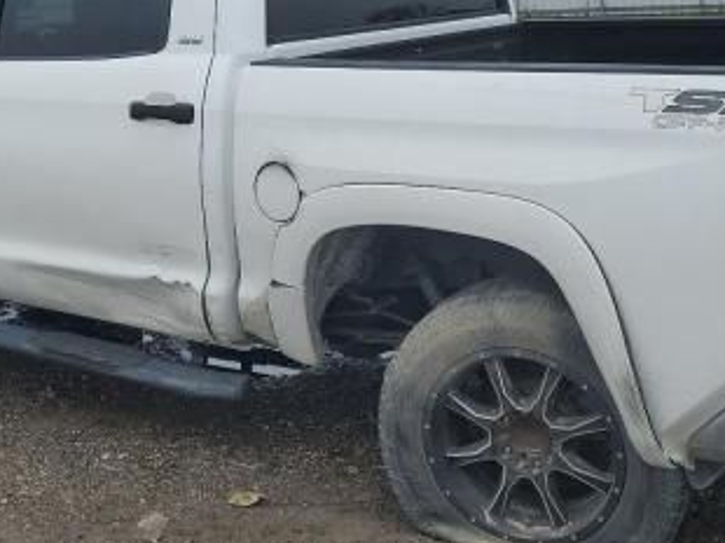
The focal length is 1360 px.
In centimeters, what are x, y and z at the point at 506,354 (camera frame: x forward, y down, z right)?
(365, 22, 39)

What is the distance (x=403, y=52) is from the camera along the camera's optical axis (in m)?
4.66

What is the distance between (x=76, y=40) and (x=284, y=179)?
43.0 inches

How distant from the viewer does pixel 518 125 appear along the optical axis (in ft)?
11.3

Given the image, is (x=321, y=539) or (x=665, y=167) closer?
(x=665, y=167)

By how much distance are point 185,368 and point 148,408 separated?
0.82 meters

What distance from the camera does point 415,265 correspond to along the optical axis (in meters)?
4.10

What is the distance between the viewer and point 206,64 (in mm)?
4085

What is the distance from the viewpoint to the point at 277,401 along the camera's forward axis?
17.2 feet

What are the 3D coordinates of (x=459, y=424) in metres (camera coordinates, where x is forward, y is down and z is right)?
(3.89, 0.44, 0.28)

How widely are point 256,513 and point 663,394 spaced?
57.4 inches

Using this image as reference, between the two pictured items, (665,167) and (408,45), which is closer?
(665,167)

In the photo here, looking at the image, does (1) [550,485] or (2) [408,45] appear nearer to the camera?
(1) [550,485]

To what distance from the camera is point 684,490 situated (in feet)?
11.8

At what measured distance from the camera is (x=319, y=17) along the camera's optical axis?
4.44 metres

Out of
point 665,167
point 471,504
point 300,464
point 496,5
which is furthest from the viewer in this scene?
point 496,5

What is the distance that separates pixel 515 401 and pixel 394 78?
3.08 ft

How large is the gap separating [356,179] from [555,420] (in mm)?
848

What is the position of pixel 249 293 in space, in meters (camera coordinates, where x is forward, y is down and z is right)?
(4.12, 0.07, -0.34)

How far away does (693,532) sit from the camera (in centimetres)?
398

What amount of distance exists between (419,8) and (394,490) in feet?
6.20

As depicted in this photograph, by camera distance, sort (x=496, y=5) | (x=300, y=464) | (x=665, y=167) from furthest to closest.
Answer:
(x=496, y=5) → (x=300, y=464) → (x=665, y=167)

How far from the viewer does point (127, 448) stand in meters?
4.78
